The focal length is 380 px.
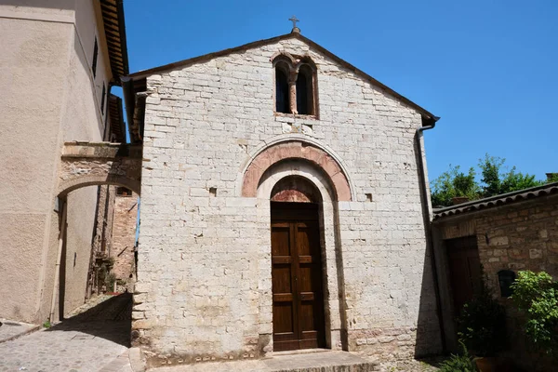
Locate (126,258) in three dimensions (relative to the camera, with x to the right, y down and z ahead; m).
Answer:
(-9.32, 4.39, 23.02)

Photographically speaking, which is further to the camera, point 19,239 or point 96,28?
point 96,28

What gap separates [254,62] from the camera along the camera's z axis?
844 centimetres

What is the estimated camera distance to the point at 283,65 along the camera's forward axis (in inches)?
348

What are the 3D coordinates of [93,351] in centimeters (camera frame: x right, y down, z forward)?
(-310, 276, 632)

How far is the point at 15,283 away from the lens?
739 cm

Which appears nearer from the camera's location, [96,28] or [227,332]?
[227,332]

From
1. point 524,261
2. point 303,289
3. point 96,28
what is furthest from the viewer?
point 96,28

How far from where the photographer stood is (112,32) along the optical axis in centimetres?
1206

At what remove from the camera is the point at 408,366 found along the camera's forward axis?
7.51 metres

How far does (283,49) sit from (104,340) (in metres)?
7.07

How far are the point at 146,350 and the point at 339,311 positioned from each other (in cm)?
376

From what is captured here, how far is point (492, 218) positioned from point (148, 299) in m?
6.52

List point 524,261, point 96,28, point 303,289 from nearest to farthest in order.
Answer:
point 524,261 → point 303,289 → point 96,28

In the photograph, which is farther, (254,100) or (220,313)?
(254,100)

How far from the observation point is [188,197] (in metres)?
7.27

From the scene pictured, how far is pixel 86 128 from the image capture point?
10789 millimetres

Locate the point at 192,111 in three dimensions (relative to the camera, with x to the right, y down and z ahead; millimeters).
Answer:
(-1760, -1531, 7730)

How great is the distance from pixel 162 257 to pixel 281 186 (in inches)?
114

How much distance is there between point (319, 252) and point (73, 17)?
25.6ft

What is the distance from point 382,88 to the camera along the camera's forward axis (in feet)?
30.5

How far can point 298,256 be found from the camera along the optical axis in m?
8.01

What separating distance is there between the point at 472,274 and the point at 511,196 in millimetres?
2008
